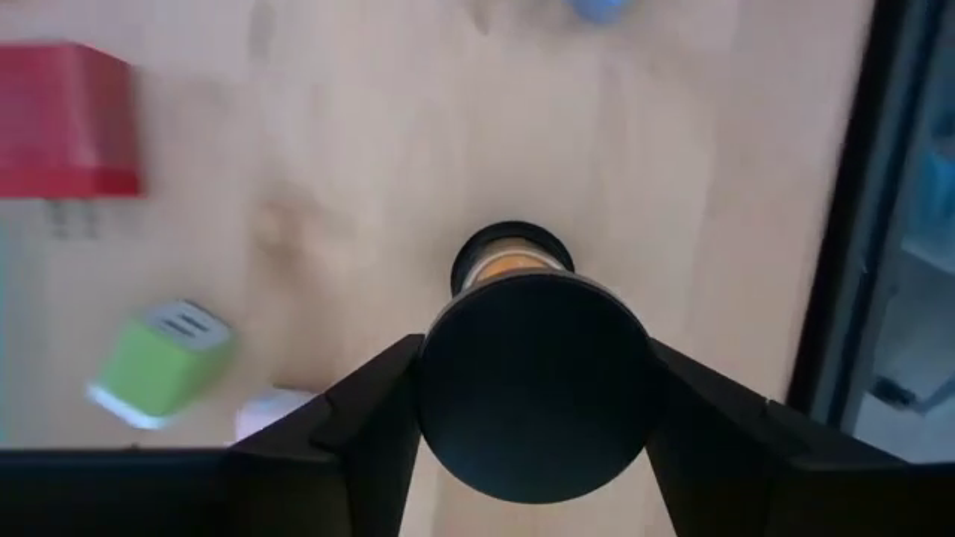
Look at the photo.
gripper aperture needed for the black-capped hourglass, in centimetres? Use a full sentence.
The span of the black-capped hourglass from edge to edge is 4.7 cm.

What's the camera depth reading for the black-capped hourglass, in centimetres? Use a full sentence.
The range from the camera to the black-capped hourglass is 9.0 cm.

